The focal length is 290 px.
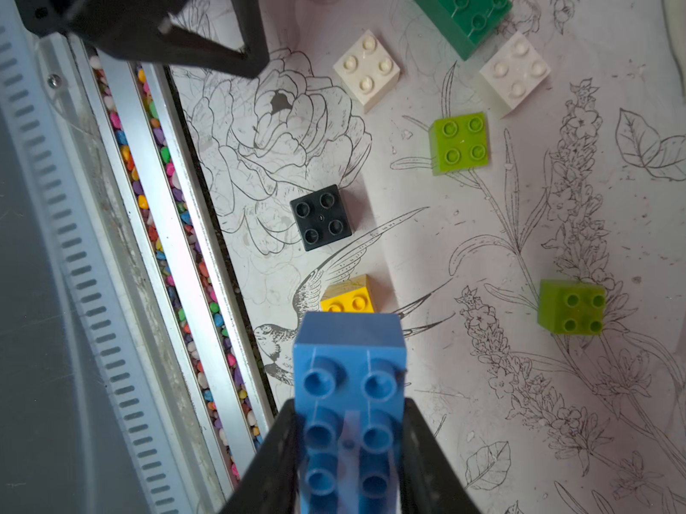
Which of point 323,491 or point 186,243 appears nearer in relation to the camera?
point 323,491

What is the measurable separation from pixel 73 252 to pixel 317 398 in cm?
26.4

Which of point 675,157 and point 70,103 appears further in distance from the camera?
point 70,103

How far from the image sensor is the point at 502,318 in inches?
8.54

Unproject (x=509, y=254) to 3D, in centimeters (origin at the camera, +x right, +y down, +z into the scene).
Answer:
(12.3, -0.2, 21.0)

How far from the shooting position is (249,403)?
25.0 cm

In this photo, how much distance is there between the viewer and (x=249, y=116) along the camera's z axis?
0.701 ft

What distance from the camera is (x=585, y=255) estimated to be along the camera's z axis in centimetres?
20.6

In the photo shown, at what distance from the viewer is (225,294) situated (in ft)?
0.764

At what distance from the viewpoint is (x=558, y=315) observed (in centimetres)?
19.3

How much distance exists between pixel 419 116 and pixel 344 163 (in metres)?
0.061

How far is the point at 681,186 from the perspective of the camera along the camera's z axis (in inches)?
7.63

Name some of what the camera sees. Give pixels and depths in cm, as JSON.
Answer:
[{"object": "dark green brick", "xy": [464, 22], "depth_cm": 17.6}, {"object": "yellow brick", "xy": [350, 299], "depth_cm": 18.6}, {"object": "long blue brick", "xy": [350, 382], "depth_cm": 8.0}, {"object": "black brick", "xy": [321, 217], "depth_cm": 18.0}]

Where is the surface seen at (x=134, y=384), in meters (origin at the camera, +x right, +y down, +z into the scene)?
(-0.174, 0.099, 0.247)

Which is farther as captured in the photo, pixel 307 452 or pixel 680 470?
pixel 680 470

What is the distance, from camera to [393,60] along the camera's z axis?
0.598ft

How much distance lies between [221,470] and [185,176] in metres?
0.231

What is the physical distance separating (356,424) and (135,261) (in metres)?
0.228
